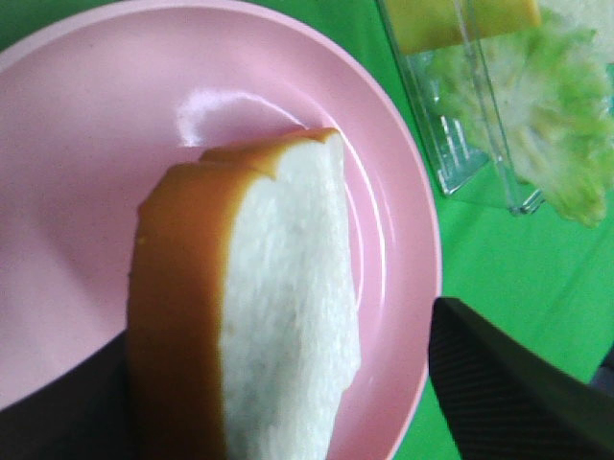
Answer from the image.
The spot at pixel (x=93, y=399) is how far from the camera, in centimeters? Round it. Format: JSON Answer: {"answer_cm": 8}
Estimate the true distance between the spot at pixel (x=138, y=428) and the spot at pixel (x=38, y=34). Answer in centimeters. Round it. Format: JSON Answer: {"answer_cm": 10}
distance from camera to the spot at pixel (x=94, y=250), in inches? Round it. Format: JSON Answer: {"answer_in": 6}
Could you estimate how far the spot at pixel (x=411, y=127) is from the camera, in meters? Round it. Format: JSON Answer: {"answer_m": 0.26}
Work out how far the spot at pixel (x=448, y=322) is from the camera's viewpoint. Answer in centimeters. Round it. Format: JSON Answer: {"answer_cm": 11}
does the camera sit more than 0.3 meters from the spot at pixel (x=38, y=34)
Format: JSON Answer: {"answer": false}
